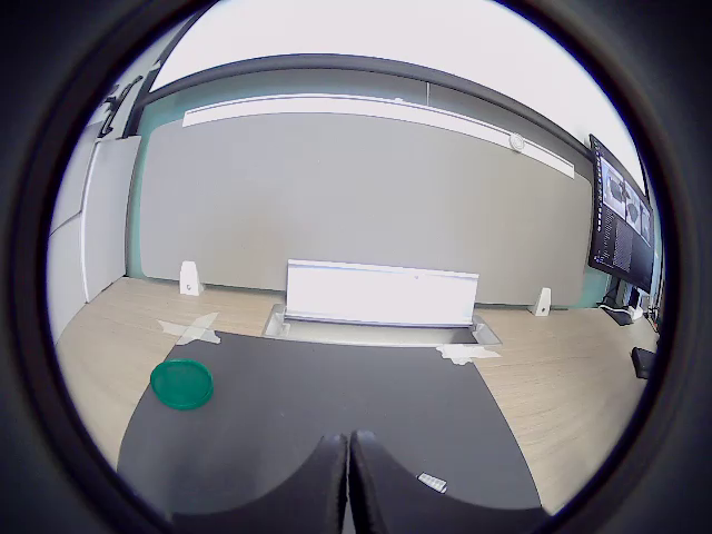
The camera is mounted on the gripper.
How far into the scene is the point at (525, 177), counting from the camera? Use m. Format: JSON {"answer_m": 0.432}
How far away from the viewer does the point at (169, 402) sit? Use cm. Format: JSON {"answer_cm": 22.4}
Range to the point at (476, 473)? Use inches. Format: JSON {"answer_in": 7.5}
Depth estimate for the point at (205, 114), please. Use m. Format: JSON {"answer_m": 0.367}
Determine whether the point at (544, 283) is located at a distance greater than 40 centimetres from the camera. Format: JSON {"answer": true}
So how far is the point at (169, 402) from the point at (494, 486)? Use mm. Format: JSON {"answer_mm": 318}
